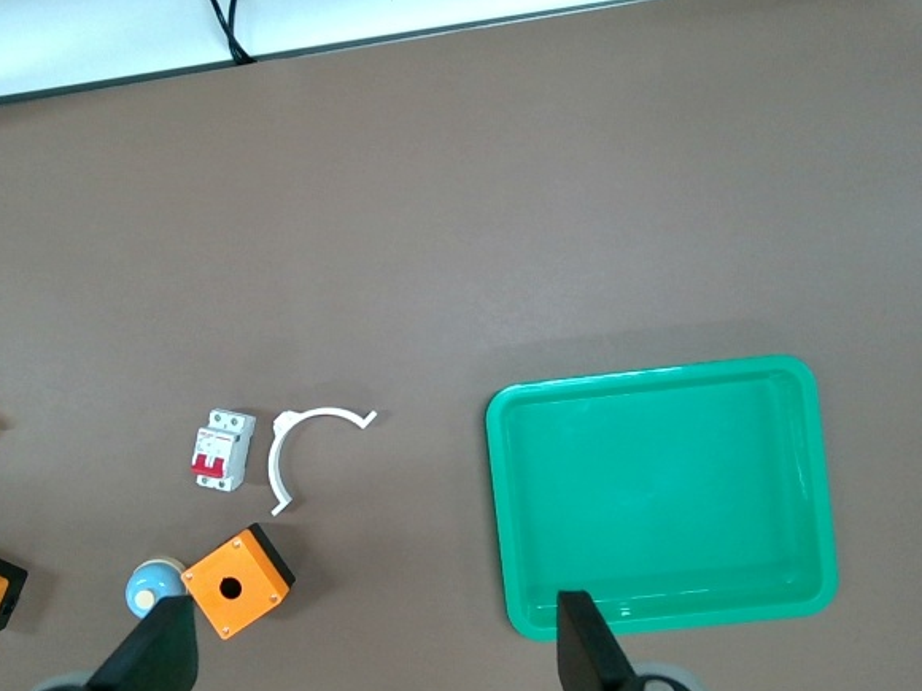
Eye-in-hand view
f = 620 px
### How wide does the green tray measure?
Approximately 13.2 inches

